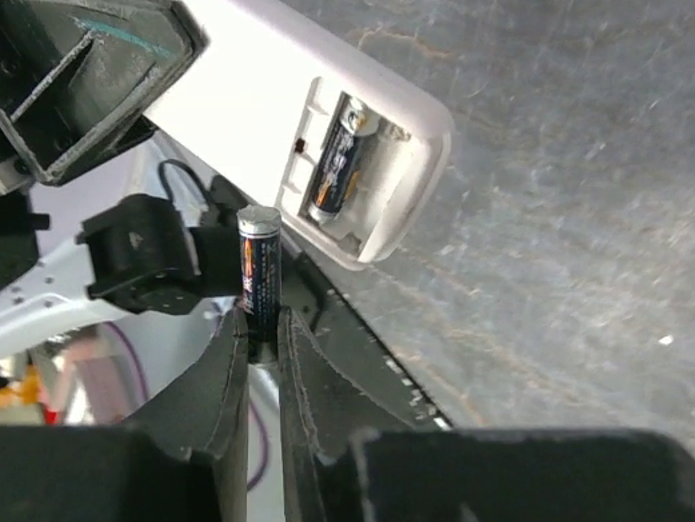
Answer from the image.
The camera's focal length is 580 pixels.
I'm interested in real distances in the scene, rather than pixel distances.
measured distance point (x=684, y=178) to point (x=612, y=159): 3 centimetres.
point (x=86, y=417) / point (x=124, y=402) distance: 8 centimetres.
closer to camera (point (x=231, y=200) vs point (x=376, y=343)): Point (x=376, y=343).
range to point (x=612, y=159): 29 centimetres.
